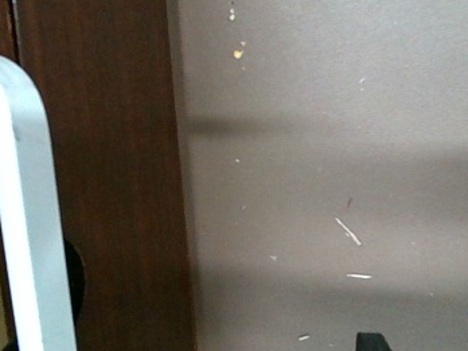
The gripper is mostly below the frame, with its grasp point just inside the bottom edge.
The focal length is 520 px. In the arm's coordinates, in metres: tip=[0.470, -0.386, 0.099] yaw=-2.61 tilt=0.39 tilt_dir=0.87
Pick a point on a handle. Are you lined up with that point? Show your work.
Handle: at (0, 88)
Going straight down, the gripper lands at: (293, 228)
Error right in the image ≈ -0.028 m
Error up in the image ≈ 0.085 m
Image right, in the arm's axes = (cos(yaw), sin(yaw)) = (cos(-2.61), sin(-2.61)) = (-0.862, -0.507)
Image up, in the arm's axes = (-sin(yaw), cos(yaw)) = (0.507, -0.862)
Move = error right · image right + error up · image up = -0.028 · (-0.862, -0.507) + 0.085 · (0.507, -0.862) = (0.067, -0.059) m
Target = tip + move = (0.470, -0.386) + (0.067, -0.059) = (0.537, -0.445) m
Length of the move = √(0.067² + (-0.059)²) = 0.089 m
Lined up (within 0.02 m)? 0.089 ≥ 0.02, so no
